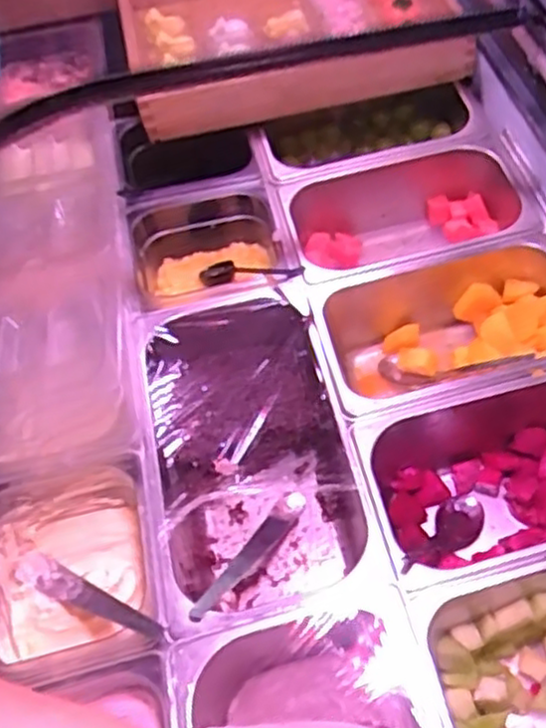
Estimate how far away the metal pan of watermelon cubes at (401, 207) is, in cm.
81.4
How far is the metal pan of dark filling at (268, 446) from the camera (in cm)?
66.4
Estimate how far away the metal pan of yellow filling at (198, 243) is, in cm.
78.5
